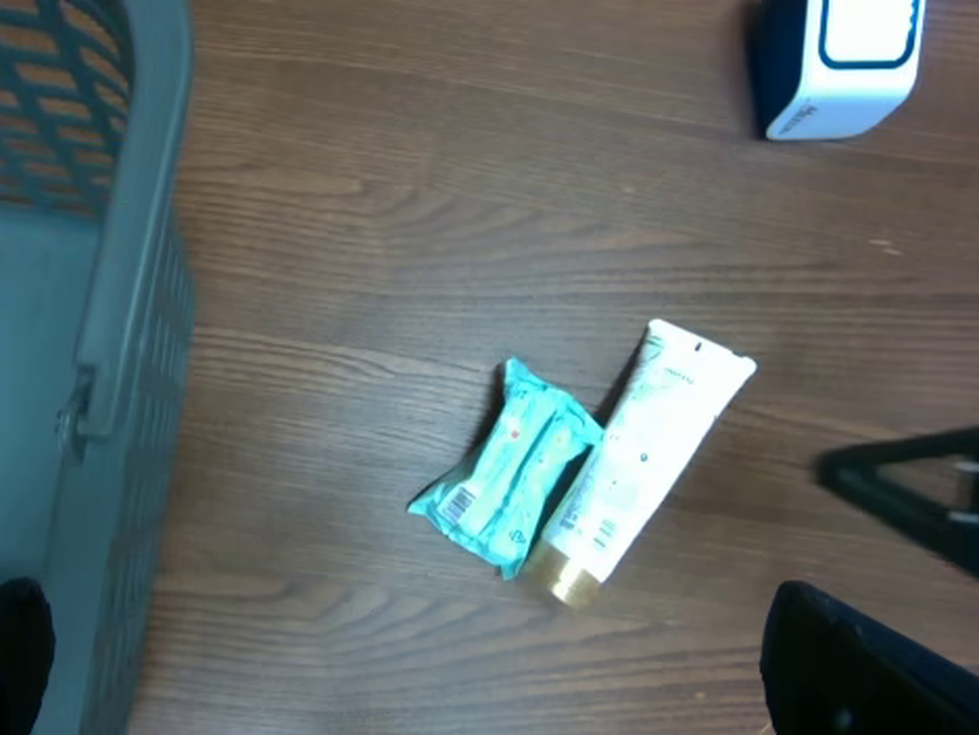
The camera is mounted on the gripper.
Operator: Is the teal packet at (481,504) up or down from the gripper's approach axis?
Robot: Down
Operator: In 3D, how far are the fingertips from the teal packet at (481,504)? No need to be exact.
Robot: 354 millimetres
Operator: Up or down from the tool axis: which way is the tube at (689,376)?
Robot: Down
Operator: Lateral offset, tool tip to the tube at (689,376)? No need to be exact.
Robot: Right: 198 millimetres
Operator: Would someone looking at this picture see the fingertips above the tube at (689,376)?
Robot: No
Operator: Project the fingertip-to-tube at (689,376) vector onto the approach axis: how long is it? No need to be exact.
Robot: 344 millimetres
